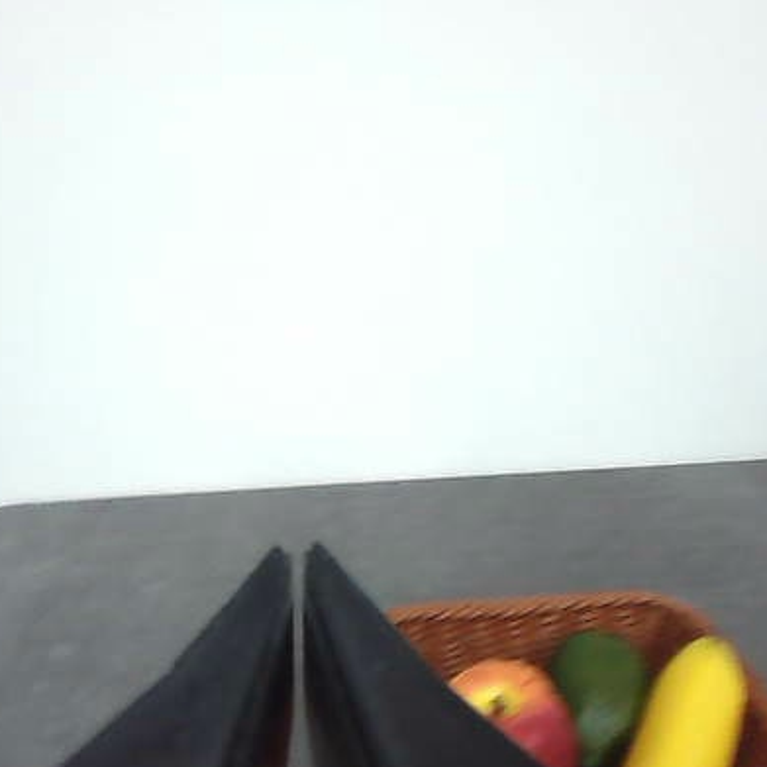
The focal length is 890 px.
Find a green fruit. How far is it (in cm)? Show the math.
Position in the image: (601, 671)
Edge pixels: (586, 633), (623, 746)
Apparent size = sqrt((623 - 586)^2 + (746 - 633)^2) = 119 px
Physical size: about 5.8 cm
Distance from the camera = focal length * physical size / apparent size = 890 * 5.8 / 119 = 43.4 cm
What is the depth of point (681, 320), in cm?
75.7
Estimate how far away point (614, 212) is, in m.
0.721
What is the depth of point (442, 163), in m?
0.699
